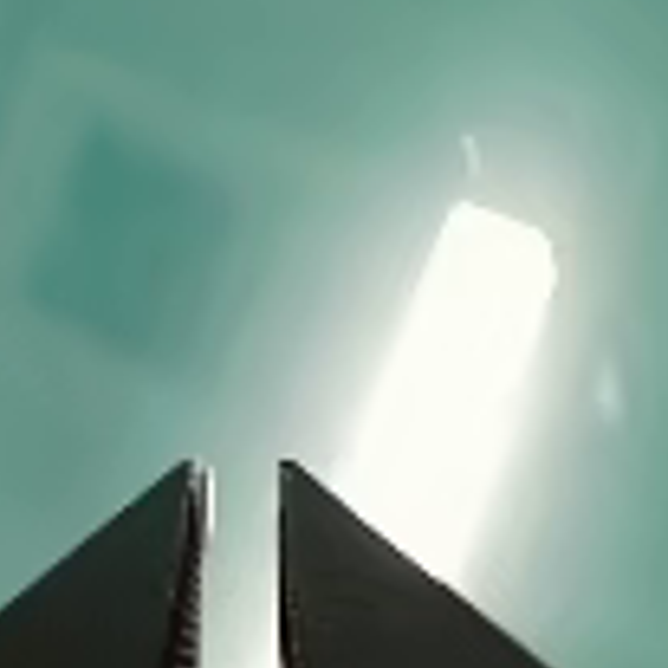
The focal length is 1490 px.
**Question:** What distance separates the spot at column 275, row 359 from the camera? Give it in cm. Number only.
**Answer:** 39.4

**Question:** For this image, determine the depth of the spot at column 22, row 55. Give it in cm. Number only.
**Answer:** 42.4

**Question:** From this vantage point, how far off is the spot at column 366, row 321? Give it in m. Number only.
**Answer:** 0.388

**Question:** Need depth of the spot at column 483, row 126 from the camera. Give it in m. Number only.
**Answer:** 0.382

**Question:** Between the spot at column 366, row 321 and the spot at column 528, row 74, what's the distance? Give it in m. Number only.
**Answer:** 0.074

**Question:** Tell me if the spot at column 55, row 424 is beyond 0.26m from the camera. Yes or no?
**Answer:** Yes.

